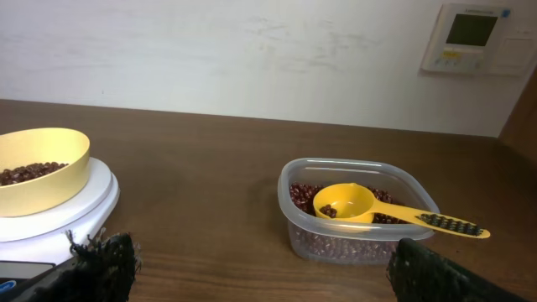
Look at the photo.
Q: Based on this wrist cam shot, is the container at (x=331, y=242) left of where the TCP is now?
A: no
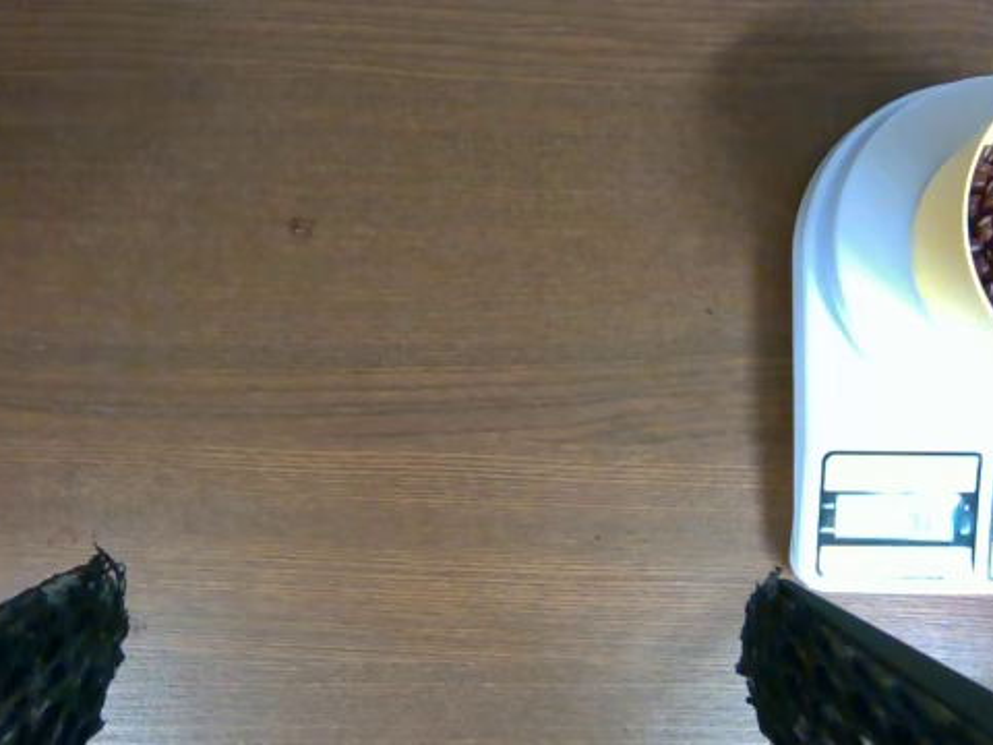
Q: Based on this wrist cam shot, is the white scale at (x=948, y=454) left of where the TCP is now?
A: no
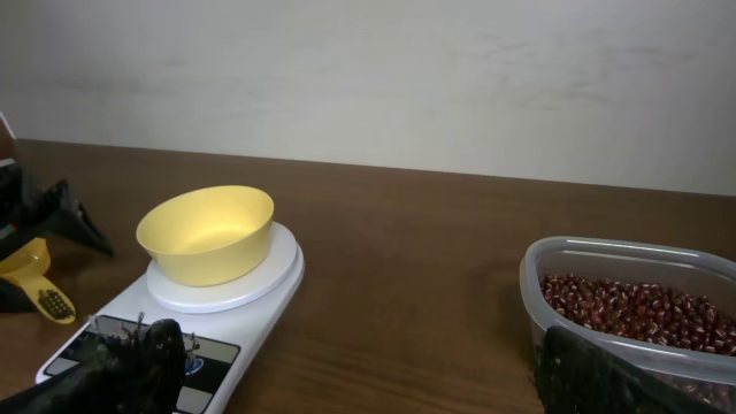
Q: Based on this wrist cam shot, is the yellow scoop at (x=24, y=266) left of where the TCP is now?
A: yes
